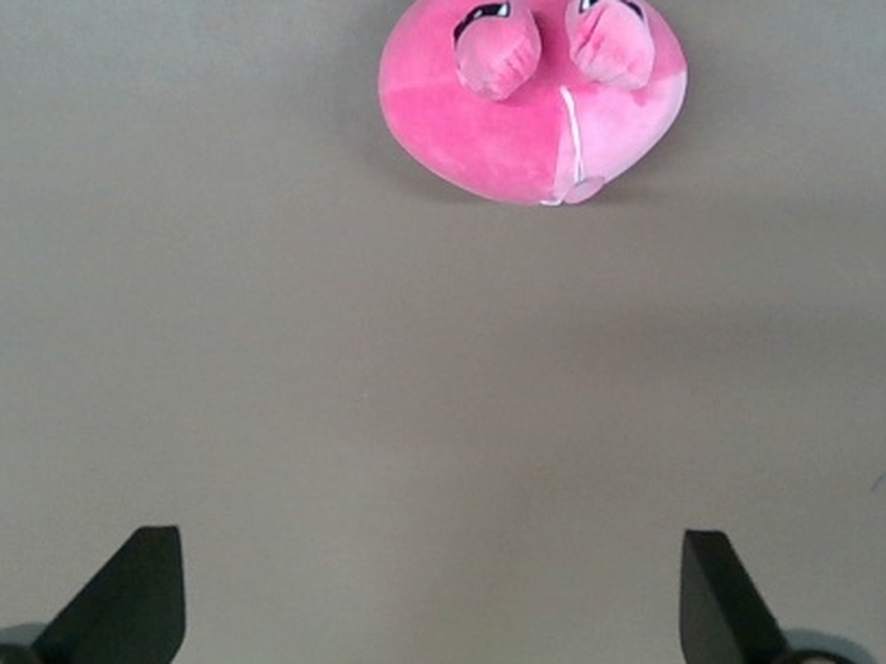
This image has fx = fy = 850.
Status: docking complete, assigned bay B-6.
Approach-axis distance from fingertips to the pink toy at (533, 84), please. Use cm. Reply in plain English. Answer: 32.7 cm from the fingertips.
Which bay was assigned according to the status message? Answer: Bay B-6
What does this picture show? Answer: It shows a pink stuffed toy on a plain greyish surface, seen from above a gripper with two dark fingers.
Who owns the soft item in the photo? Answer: I can't tell who owns it from the photo.
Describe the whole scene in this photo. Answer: A rounded pink plush toy lies on a plain grey-beige surface, partly cut off by the top edge of the photo. Two dark gripper fingers reach in from the bottom left and bottom right corners. The space between them is empty.
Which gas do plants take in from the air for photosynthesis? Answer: Carbon dioxide
